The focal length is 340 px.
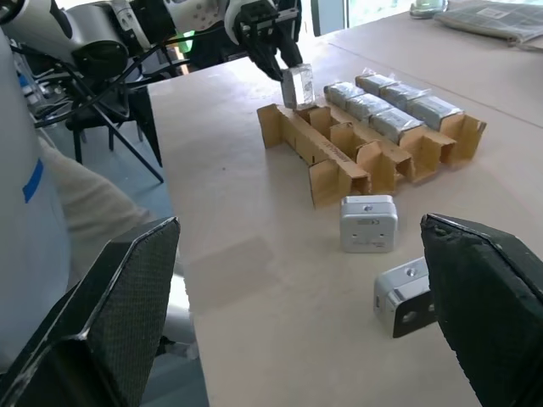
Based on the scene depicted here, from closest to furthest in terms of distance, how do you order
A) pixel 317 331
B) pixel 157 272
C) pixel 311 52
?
1. pixel 157 272
2. pixel 317 331
3. pixel 311 52

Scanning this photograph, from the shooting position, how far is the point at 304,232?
0.957 ft

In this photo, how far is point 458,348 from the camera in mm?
80

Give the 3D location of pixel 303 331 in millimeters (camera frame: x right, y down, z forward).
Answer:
(24, 85, 221)

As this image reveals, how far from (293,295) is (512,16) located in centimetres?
60.7

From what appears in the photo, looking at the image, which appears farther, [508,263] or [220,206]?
[220,206]

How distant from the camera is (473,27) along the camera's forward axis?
0.559m

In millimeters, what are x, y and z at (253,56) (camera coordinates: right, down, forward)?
(-16, -170, 388)

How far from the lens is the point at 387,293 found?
19.4cm

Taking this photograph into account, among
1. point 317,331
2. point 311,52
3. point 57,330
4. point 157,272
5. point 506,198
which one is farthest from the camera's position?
point 311,52

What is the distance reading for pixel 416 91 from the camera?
35.2cm

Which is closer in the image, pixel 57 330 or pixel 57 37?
pixel 57 330

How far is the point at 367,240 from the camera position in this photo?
0.252m

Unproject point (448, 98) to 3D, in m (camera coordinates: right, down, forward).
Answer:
(0.233, -0.133, 0.429)

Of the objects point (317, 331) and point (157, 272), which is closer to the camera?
point (157, 272)

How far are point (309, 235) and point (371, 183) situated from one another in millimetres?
77

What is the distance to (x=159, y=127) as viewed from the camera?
1.701ft

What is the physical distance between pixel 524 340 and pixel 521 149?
0.338 metres

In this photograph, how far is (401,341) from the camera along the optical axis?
0.202 meters

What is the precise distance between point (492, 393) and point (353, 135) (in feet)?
0.981

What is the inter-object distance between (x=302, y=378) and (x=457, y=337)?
14.0 centimetres

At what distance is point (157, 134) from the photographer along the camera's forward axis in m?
0.498

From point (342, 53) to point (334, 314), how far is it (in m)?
0.551
